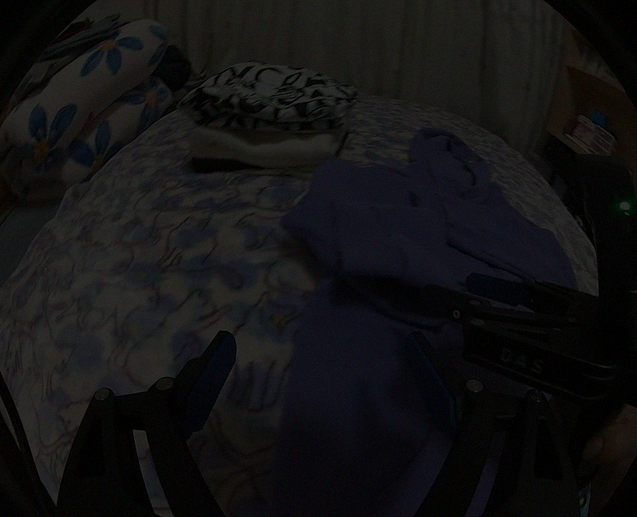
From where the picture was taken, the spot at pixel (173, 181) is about 367mm away.
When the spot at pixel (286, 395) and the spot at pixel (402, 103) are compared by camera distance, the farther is the spot at pixel (402, 103).
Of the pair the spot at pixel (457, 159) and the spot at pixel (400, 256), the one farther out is the spot at pixel (457, 159).
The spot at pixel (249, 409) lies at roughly 160mm from the camera.
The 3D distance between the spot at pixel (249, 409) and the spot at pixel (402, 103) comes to 1247mm.
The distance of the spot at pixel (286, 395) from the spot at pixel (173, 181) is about 401mm.
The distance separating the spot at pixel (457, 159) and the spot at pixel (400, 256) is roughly 489mm.
